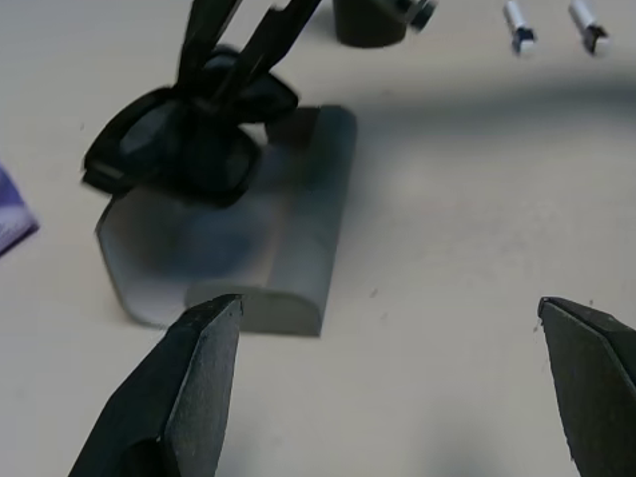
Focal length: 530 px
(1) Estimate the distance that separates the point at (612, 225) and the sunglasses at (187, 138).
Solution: 19.7 cm.
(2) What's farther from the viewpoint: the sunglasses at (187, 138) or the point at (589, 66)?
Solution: The point at (589, 66).
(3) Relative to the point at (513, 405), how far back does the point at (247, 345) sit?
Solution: 3.5 cm.
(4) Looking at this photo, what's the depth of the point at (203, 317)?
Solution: 10.6 cm.
